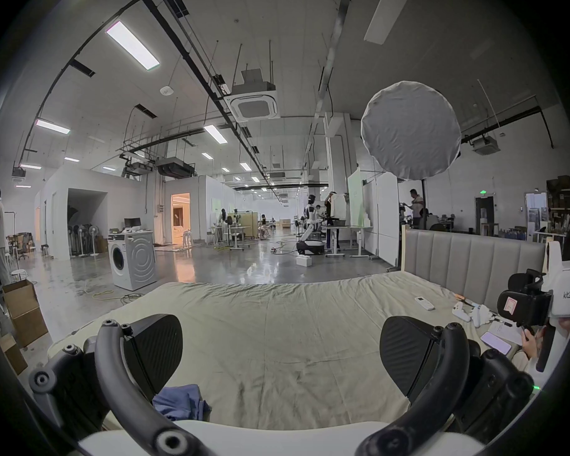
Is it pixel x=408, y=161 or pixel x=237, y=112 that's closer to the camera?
Pixel x=408, y=161
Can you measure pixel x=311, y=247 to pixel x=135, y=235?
Approximately 3.62 m
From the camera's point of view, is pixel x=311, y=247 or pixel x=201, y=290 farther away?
Pixel x=311, y=247
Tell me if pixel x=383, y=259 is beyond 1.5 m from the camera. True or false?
True
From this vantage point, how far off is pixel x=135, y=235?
Approximately 1.94 m
